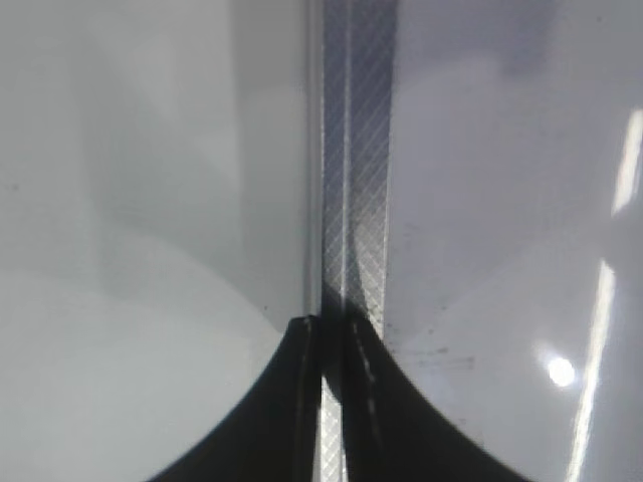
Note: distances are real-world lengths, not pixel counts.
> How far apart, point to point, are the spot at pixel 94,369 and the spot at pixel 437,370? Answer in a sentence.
The distance from the spot at pixel 94,369 to the spot at pixel 437,370 is 0.097 m.
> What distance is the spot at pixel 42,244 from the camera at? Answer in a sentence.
Seen from the camera, the spot at pixel 42,244 lies at a depth of 0.119 m.
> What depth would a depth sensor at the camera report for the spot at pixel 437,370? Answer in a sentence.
From where the picture was taken, the spot at pixel 437,370 is about 0.150 m away.
